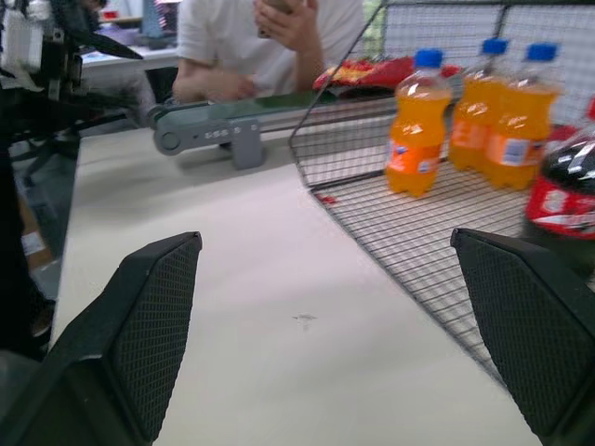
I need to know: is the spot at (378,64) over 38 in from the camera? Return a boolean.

false

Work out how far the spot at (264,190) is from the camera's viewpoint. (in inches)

~18.6 in

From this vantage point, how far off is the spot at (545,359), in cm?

~6.7 cm

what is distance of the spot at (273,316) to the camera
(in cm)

~29.1 cm

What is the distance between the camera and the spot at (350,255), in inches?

~14.0 in

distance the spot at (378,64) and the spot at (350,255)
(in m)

~0.368 m

